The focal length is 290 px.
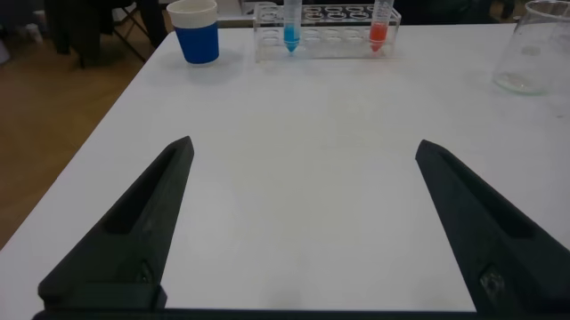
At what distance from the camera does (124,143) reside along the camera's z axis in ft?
1.14

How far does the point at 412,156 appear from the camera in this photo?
12.69 inches

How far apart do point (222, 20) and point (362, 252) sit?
2.01m

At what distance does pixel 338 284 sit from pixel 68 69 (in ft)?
8.36

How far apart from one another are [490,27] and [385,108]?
0.42m

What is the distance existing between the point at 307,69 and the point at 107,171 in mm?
329

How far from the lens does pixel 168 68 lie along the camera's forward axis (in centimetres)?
48.7

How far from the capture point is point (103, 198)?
0.941ft

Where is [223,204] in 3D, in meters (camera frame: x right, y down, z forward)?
(-0.054, 0.045, 0.278)

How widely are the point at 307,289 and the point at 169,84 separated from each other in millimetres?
371

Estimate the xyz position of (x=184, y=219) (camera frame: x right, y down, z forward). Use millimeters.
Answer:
(-89, 56, 268)

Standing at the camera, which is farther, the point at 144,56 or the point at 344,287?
the point at 144,56

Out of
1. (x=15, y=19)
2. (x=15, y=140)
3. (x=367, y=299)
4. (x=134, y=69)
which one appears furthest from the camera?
(x=15, y=19)

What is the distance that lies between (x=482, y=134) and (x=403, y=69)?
0.576 ft

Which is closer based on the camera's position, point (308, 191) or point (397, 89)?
point (308, 191)

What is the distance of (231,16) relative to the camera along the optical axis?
1.96 meters

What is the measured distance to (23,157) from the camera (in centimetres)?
139.6

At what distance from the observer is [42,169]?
1332 millimetres

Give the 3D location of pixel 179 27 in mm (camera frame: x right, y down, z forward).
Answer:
(-155, -203, 440)

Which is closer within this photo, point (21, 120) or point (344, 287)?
point (344, 287)

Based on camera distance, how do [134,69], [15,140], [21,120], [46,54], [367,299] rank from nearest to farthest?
[367,299] → [15,140] → [21,120] → [134,69] → [46,54]

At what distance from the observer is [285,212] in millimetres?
272

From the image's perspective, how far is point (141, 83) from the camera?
1.485ft
